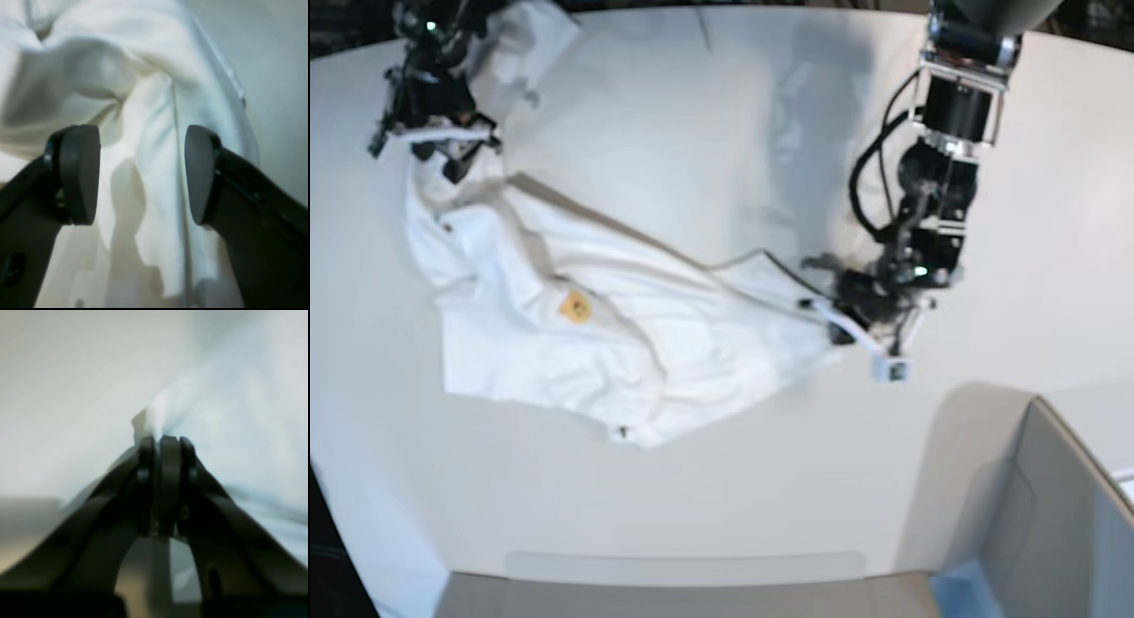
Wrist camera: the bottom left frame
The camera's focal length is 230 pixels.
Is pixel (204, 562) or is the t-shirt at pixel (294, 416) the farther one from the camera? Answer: The t-shirt at pixel (294, 416), it's more distant.
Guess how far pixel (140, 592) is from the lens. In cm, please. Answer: The camera is 11.5 cm from pixel (140, 592).
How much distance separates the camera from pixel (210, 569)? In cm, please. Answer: Depth: 7.9 cm.
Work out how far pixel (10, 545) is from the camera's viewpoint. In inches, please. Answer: It's roughly 4.3 in from the lens.
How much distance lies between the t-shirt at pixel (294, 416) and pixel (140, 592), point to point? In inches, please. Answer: My estimate is 5.2 in.
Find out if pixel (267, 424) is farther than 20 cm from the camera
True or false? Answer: false
